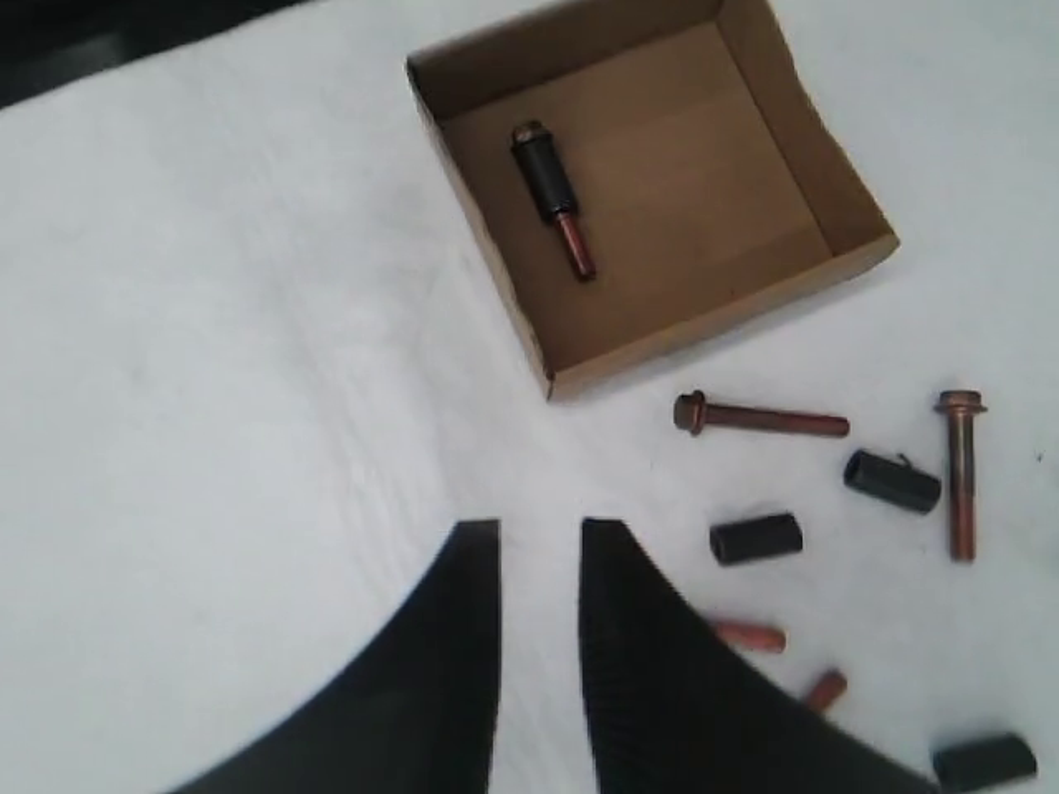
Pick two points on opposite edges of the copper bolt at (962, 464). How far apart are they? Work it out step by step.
True size ≈ 7.2 cm
Edge pixels: (962, 391), (962, 561)
Size in the image = 561 - 391 = 170 px
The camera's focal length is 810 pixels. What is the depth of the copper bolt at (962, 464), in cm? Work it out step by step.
Distance = focal length * true size / size in the image = 810 * 7.2 / 170 = 34.3 cm
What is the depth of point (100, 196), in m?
0.37
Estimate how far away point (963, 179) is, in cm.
38.1
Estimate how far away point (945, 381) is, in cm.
36.4
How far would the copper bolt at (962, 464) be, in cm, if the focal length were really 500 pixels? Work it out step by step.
Distance = focal length * true size / size in the image = 500 * 7.2 / 170 = 21.2 cm
